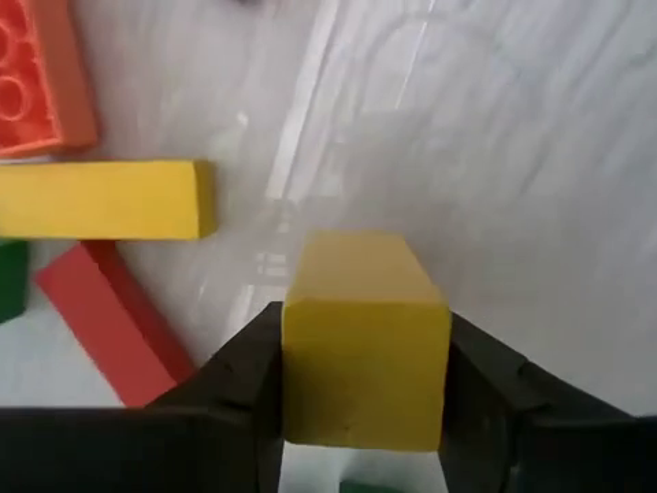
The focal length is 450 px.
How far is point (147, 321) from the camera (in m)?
0.157
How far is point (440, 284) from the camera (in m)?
0.146
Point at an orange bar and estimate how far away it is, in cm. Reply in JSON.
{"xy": [11, 47], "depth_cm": 13.0}
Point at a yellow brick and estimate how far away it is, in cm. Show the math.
Position in the image: (367, 315)
Edges: (284, 335), (448, 345)
Size in the image = sqrt((448 - 284)**2 + (345 - 335)**2) = 164 px
Real size ~ 2.8 cm
Depth = focal length * real size / size in the image = 450 * 2.8 / 164 = 7.7 cm
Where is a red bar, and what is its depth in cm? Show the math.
Position in the image: (121, 329)
Edges: (82, 346), (148, 299)
Size in the image = sqrt((148 - 82)**2 + (346 - 299)**2) = 81 px
Real size ~ 2.8 cm
Depth = focal length * real size / size in the image = 450 * 2.8 / 81 = 15.6 cm
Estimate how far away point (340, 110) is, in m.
0.141
